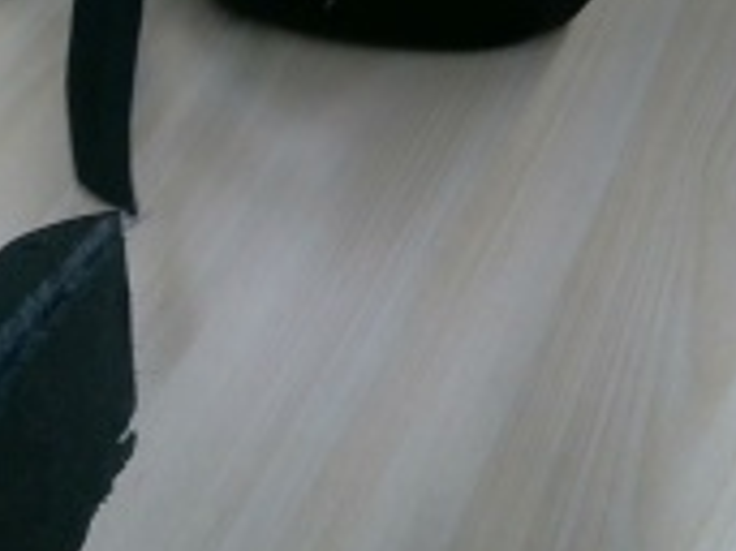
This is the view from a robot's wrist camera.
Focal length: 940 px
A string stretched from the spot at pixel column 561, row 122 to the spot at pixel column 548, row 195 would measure 2.4 centimetres.
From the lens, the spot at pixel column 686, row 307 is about 21.4 centimetres away.
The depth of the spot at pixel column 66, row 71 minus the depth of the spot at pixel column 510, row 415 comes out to 5.5 centimetres.
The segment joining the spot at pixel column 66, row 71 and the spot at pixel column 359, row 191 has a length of 9.3 centimetres.
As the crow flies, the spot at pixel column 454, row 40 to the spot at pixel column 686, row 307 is 9.5 centimetres.
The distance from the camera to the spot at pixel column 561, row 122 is 24.1 centimetres.
